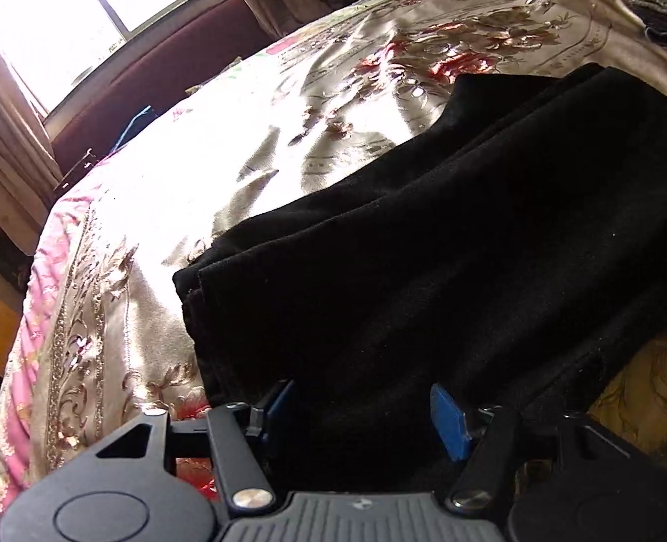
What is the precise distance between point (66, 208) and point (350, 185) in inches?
42.72

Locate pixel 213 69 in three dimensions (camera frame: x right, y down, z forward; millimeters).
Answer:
(-681, -1135, 1797)

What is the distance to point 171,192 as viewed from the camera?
0.474 m

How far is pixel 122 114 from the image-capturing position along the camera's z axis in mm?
1669

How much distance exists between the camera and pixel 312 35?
33.02 inches

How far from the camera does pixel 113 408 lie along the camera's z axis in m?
0.256

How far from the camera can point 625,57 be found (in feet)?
0.880

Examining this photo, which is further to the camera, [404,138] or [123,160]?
[123,160]

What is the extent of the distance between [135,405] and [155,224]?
0.826 feet

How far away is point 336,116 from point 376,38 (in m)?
0.295

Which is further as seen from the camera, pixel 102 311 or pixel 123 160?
pixel 123 160

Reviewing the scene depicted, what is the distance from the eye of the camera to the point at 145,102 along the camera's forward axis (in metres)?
1.699

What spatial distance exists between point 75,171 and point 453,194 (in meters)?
1.973

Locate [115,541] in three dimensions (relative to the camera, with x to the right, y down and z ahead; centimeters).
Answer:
(-3.7, 4.3, 4.1)

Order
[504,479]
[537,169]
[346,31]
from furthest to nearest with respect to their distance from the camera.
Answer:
[346,31] > [537,169] > [504,479]

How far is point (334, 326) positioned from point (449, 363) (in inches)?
2.22

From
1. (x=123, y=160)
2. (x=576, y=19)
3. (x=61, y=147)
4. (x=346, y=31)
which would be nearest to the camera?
(x=576, y=19)

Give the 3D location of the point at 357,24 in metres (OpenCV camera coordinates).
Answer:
(0.044, -0.566, 0.716)

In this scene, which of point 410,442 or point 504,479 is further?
point 410,442

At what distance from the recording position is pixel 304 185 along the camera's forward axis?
1.074ft

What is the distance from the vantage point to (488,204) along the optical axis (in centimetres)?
18.6

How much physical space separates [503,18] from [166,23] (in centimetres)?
205.1

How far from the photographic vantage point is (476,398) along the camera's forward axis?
5.48 inches
